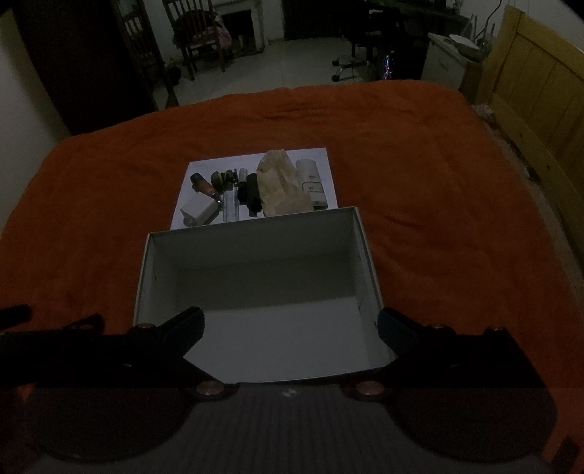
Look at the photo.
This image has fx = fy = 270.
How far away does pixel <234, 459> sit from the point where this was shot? Estimated at 3.6 cm.
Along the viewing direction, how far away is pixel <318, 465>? The camera is 3.5 cm from pixel <318, 465>.
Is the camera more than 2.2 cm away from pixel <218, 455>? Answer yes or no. yes
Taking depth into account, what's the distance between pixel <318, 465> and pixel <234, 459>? 1.4 cm or so.
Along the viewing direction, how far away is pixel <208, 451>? Depth: 3.7 cm.
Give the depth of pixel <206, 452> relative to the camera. About 3.7 cm.
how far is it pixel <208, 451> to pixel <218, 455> Looks like 0.2 cm.
